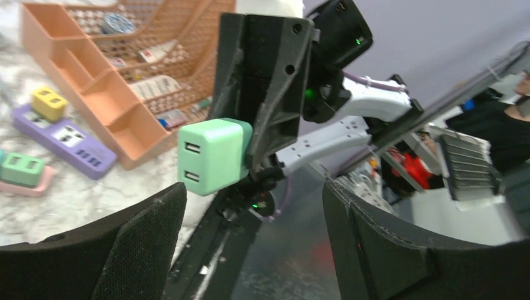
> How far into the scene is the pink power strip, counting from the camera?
~389 mm
